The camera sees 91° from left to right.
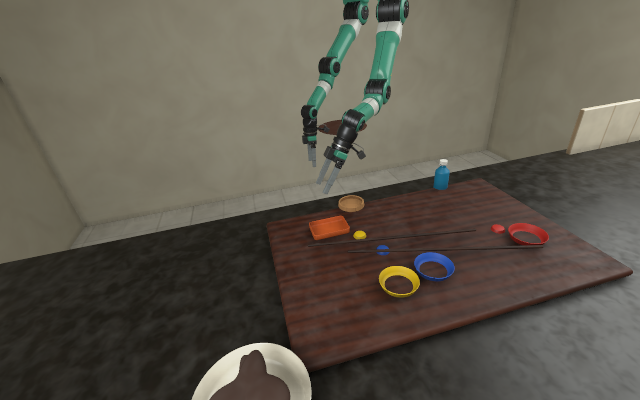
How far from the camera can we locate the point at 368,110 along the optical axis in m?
1.069

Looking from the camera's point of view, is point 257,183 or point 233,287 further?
point 257,183

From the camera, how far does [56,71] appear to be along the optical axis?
238.2 centimetres

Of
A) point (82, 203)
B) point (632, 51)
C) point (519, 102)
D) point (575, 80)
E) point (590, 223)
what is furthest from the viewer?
point (519, 102)

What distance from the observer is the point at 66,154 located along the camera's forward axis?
266.5cm

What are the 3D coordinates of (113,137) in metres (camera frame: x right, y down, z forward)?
(-1.770, -0.536, 2.695)

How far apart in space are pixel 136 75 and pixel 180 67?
0.345 metres

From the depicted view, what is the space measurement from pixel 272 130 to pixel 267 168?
395 millimetres

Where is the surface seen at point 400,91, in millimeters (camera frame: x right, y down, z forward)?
(808, -1089, 3155)

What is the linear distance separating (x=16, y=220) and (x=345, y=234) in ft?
8.072

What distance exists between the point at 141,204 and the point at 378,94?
2.738 m

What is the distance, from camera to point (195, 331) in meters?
0.833

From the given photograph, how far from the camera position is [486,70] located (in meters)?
3.286

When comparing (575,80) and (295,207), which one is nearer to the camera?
(295,207)

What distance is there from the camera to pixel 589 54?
2.485m

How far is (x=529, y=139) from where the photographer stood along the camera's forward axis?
3171 millimetres

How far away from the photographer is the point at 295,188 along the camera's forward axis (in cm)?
332.4

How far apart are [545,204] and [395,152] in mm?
2338

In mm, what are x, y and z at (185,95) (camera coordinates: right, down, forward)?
(-1147, -891, 2682)

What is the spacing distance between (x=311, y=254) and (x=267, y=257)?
0.520 feet

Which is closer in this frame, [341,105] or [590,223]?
[590,223]

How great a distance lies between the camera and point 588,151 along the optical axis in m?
1.570

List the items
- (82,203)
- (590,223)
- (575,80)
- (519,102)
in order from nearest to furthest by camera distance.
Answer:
1. (590,223)
2. (575,80)
3. (82,203)
4. (519,102)
